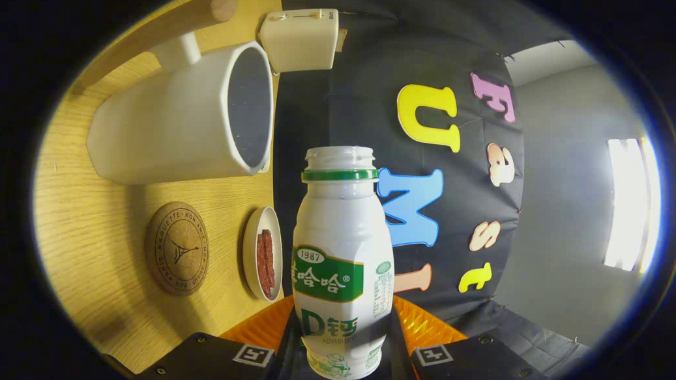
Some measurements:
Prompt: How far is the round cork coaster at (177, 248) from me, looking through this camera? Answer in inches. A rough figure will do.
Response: It's 6 in away.

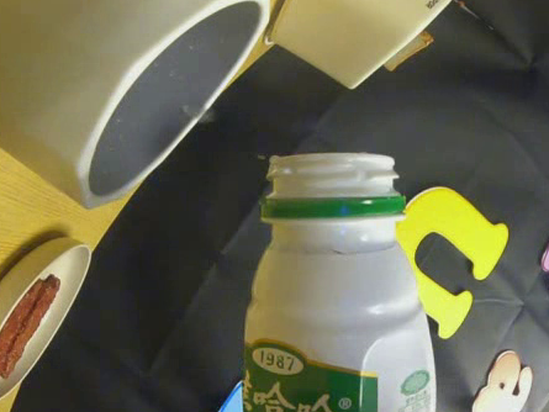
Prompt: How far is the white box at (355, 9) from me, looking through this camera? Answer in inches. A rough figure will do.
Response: It's 16 in away.

